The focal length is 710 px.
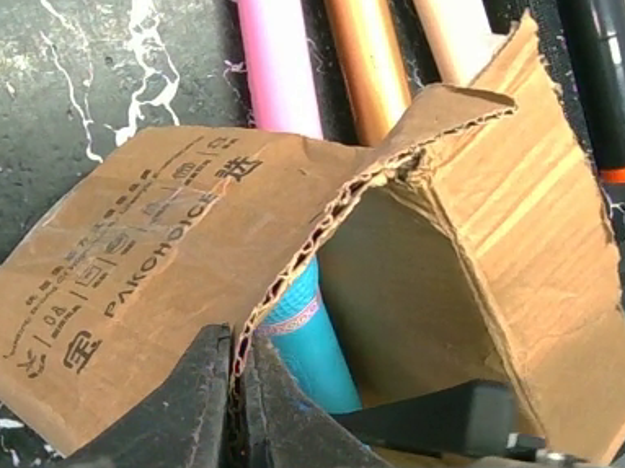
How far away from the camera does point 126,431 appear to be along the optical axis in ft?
0.282

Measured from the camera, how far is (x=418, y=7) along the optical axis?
0.409 meters

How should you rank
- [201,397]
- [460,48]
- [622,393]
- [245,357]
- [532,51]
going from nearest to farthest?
[201,397], [245,357], [532,51], [622,393], [460,48]

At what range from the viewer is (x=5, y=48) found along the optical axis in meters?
0.332

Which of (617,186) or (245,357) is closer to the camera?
(245,357)

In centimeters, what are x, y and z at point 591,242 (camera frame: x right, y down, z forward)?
(10.9, 0.3, 28.9)

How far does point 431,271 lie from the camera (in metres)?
0.265

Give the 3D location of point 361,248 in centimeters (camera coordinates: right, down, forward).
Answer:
(1.9, 0.6, 28.4)

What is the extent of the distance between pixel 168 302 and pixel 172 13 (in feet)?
0.806

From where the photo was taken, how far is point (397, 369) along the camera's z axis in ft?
1.054

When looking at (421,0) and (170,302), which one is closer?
(170,302)

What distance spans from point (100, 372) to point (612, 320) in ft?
0.800

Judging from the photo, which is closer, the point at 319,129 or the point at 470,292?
the point at 470,292

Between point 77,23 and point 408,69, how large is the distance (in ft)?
0.629

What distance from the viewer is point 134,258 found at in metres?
0.184

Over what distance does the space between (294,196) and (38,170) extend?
8.68 inches

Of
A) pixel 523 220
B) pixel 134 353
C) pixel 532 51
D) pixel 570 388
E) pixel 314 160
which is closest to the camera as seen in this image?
pixel 134 353

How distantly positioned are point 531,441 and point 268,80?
211 mm

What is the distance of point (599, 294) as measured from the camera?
0.308m

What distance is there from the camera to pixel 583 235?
285mm

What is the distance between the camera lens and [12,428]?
0.346m

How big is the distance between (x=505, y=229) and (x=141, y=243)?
0.133m

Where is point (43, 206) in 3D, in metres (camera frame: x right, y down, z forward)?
(-0.136, -0.014, 0.345)
